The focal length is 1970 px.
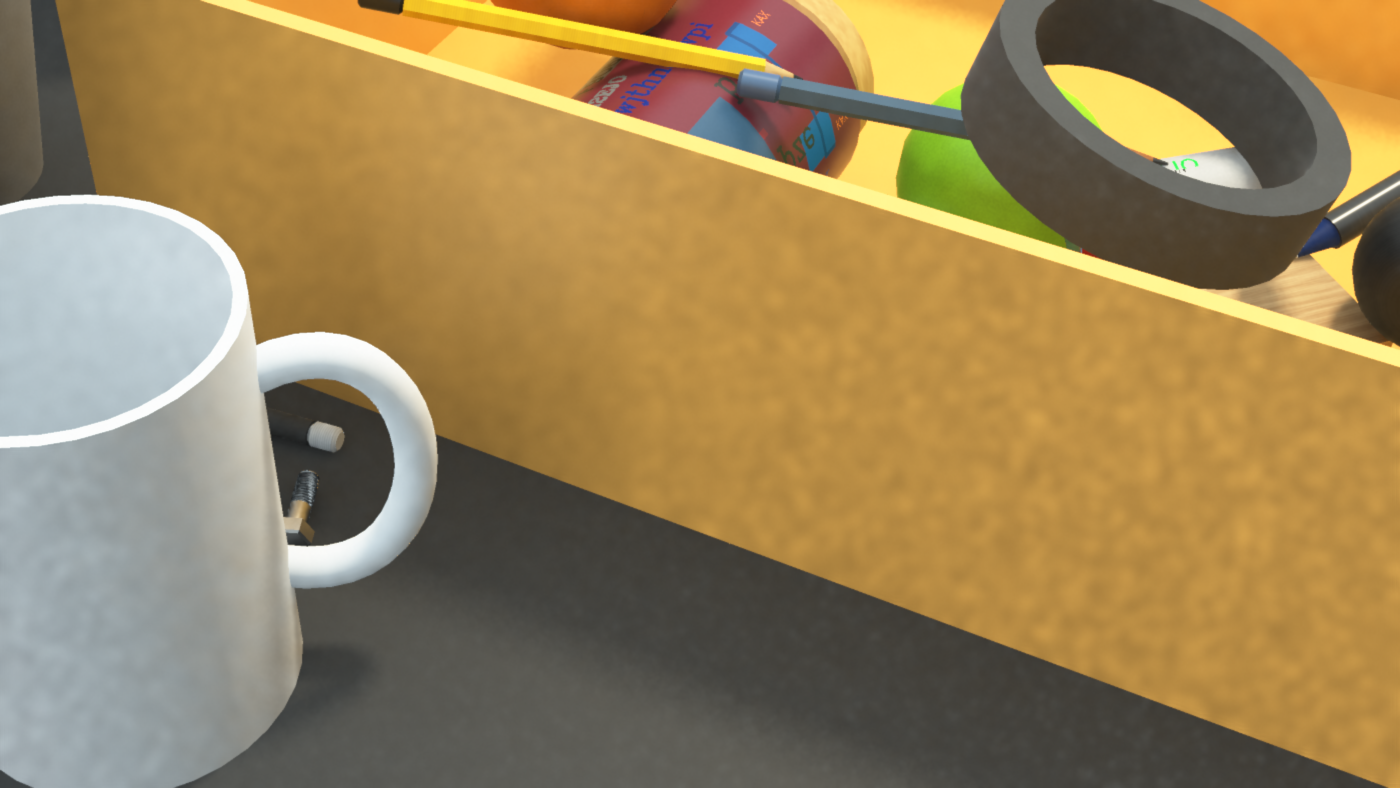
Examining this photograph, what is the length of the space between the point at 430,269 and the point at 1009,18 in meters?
0.16

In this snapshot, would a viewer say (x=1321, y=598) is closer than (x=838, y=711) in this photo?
Yes

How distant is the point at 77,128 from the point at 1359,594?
0.43 metres

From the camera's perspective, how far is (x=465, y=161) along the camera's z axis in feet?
1.56

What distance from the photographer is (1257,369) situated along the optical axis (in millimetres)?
410

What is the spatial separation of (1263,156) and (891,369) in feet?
0.43

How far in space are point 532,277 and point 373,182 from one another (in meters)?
0.05

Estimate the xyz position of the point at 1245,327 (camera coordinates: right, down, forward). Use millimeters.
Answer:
(112, -14, 405)

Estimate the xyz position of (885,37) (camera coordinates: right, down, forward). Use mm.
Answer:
(66, -126, 700)

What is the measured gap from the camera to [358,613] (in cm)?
49.6

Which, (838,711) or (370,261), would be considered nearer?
(838,711)

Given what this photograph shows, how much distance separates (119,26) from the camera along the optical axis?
1.646ft

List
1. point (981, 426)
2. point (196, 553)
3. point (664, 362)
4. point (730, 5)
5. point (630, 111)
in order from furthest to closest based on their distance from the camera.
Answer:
point (730, 5) > point (630, 111) > point (664, 362) > point (981, 426) > point (196, 553)

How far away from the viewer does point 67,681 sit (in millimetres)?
423

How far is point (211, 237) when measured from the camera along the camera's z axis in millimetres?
427

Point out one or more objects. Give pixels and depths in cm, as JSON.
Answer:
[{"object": "mug", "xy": [157, 496], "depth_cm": 39.9}, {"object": "pencil", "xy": [575, 35], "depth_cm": 53.1}]

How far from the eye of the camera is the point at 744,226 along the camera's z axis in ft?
1.47

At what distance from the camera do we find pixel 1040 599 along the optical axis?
479 millimetres
